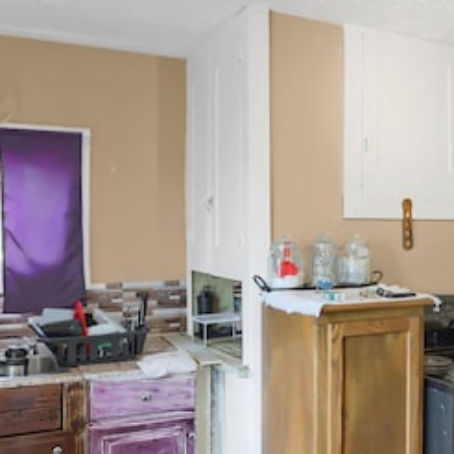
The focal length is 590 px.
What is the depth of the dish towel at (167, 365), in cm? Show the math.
Edge pixels: (138, 367), (194, 360)
Actual size: about 24.4 cm
Apparent size = sqrt((194 - 138)^2 + (367 - 360)^2) = 56 px
Depth = focal length * actual size / apparent size = 590 * 24.4 / 56 = 257.1 cm
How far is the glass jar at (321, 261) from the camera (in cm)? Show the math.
Edge pixels: (324, 234), (323, 289)
Actual size: about 23.7 cm
Apparent size = sqrt((324 - 323)^2 + (289 - 234)^2) = 55 px
Depth = focal length * actual size / apparent size = 590 * 23.7 / 55 = 254.2 cm
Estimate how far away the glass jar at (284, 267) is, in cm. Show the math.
Edge pixels: (286, 239), (286, 288)
Actual size: about 20.4 cm
Apparent size = 288 - 239 = 49 px
Depth = focal length * actual size / apparent size = 590 * 20.4 / 49 = 245.6 cm
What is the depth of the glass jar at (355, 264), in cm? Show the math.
Edge pixels: (355, 235), (355, 286)
Actual size: about 22.2 cm
Apparent size = 286 - 235 = 51 px
Depth = focal length * actual size / apparent size = 590 * 22.2 / 51 = 256.8 cm
